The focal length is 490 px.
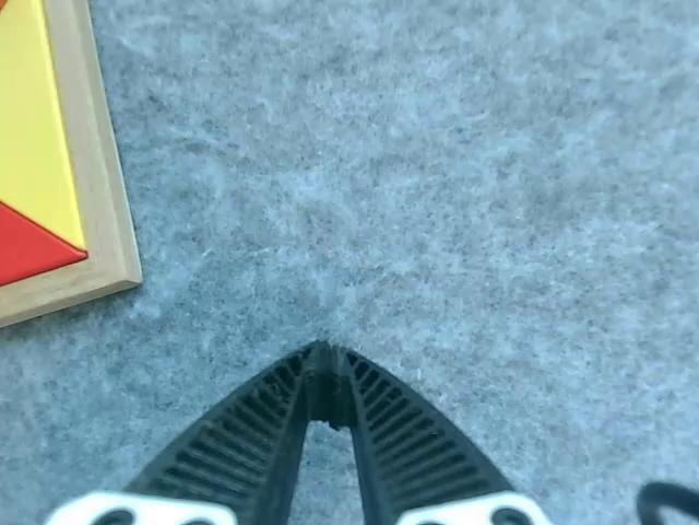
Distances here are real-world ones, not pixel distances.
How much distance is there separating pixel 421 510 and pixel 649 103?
12.4 centimetres

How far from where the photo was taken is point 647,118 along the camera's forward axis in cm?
13.6

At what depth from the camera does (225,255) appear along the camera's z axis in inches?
5.71

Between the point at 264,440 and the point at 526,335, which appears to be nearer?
the point at 264,440

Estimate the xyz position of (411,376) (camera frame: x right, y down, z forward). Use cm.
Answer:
(1.3, 3.1, 13.3)

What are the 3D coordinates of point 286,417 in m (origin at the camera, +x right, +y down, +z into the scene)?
(-0.015, 0.031, 0.099)

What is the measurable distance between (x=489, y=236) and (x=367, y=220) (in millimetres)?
34

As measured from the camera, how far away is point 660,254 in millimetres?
131

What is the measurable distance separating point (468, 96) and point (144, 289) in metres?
0.110

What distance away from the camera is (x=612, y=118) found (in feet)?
0.451

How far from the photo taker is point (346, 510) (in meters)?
0.131

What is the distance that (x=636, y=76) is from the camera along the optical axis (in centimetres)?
13.8

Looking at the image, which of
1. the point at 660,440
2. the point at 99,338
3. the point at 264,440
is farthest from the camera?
the point at 99,338

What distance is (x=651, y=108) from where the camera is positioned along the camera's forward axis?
0.448 ft

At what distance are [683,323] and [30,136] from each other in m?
0.191

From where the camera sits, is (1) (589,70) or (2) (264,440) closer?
(2) (264,440)

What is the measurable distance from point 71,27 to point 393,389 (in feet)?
0.480

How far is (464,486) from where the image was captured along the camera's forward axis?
0.269 feet

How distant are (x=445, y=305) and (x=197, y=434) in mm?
71

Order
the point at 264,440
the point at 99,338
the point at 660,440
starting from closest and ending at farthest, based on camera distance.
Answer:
the point at 264,440 < the point at 660,440 < the point at 99,338

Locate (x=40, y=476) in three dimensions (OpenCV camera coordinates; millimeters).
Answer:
(-92, 61, 141)

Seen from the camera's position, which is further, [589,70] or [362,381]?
[589,70]

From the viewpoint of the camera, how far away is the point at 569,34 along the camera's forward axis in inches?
5.60
